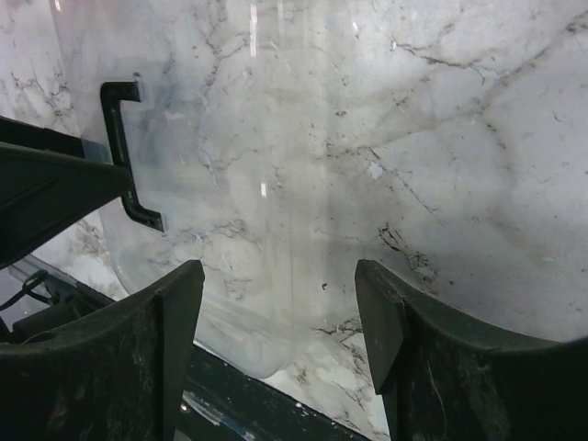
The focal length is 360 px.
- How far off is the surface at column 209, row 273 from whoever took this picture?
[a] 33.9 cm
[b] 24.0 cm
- b
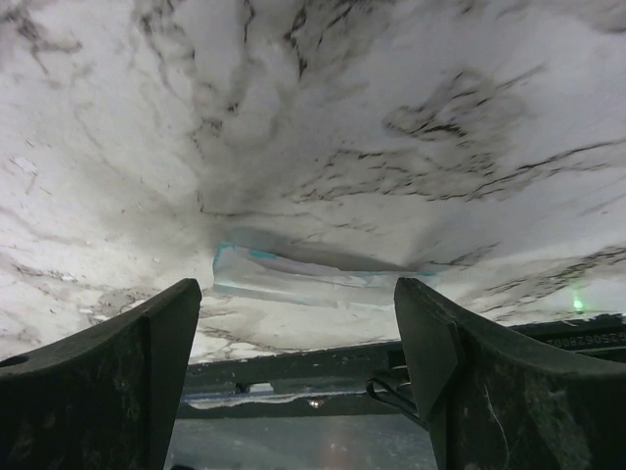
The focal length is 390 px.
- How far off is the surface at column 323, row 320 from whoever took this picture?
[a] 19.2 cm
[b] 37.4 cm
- a
